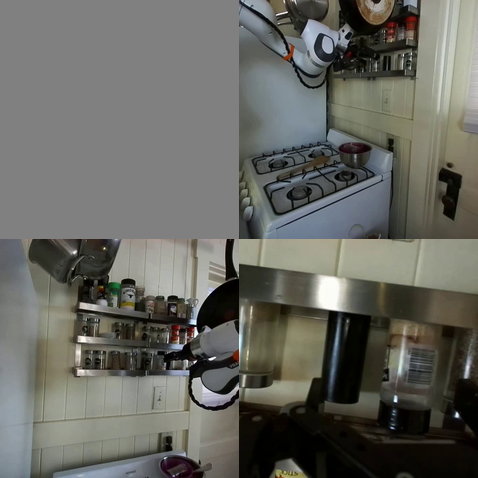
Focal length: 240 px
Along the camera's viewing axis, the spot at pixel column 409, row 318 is 18.2 centimeters out.
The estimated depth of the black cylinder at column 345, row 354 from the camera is 21.8 centimeters.
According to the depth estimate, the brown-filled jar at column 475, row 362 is 21.5 centimeters from the camera.
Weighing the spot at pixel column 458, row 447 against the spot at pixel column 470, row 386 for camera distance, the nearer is the spot at pixel column 458, row 447.
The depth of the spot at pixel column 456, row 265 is 26.8 centimeters.
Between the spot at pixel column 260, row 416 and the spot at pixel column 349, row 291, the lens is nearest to the spot at pixel column 260, row 416.
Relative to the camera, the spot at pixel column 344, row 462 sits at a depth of 8.2 centimeters.
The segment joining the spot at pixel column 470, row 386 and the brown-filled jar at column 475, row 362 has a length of 7.7 centimeters.
